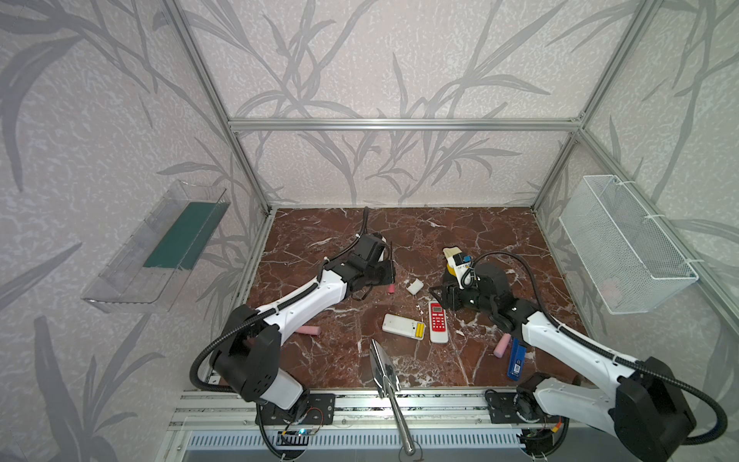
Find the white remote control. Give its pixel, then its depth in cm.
(415, 287), 100.2 cm
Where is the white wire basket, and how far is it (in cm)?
(630, 258), 65.3 cm
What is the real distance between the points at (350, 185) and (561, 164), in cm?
83.6
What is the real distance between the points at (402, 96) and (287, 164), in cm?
51.8
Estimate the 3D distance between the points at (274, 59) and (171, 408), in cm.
100.6
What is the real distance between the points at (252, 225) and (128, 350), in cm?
63.6
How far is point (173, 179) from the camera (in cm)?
75.9
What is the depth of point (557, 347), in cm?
52.8
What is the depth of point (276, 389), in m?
0.556
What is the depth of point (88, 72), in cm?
54.1
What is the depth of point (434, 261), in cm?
107.4
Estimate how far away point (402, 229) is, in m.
1.172
